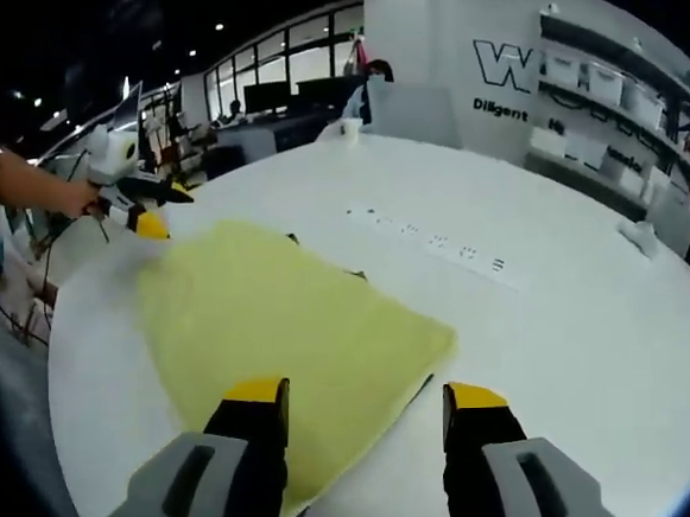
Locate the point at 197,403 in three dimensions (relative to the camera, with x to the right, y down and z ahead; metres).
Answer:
(-0.111, 0.105, 0.139)

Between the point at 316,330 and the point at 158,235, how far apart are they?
0.236 meters

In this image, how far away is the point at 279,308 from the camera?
0.229 m

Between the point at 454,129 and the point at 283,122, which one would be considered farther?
the point at 283,122

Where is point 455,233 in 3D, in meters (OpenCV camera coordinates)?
(0.152, -0.036, 0.323)

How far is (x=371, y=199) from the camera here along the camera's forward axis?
0.415 metres

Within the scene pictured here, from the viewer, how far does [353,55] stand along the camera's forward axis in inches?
73.22

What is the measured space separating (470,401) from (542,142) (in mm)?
1917

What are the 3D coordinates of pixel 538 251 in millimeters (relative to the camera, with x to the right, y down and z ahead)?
(275, -12, 281)

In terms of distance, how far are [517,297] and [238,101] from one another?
5580mm

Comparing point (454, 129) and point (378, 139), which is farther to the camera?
point (454, 129)

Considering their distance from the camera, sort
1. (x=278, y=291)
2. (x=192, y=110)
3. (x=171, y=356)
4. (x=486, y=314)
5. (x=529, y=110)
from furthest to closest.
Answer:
1. (x=192, y=110)
2. (x=529, y=110)
3. (x=278, y=291)
4. (x=486, y=314)
5. (x=171, y=356)

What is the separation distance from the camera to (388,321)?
19.9cm

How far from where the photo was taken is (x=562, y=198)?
44.4cm

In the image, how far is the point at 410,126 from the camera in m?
0.984

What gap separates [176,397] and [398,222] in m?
0.337

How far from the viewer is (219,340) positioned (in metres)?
0.192

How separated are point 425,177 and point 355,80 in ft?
6.555

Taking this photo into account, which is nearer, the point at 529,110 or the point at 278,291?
the point at 278,291

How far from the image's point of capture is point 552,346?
0.167m

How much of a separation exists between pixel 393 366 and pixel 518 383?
10.9cm

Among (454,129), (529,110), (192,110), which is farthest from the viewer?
(192,110)

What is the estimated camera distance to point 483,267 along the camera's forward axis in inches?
10.38
